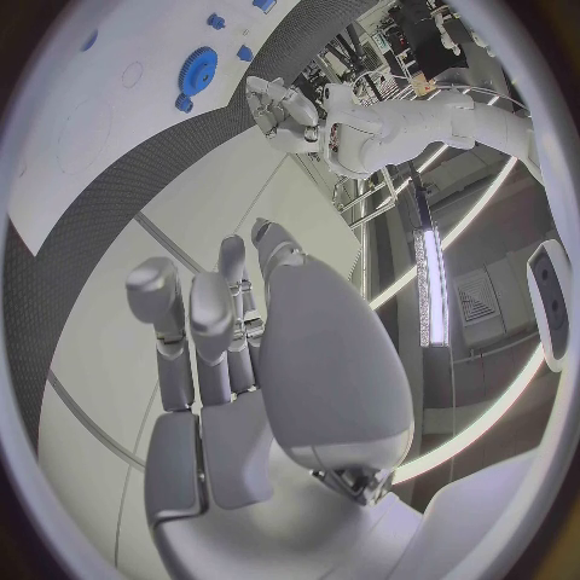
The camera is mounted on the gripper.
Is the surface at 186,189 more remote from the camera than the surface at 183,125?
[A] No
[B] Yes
B
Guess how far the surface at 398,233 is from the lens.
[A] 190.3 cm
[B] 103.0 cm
A
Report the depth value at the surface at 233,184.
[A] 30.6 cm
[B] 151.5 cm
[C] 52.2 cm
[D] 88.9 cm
D
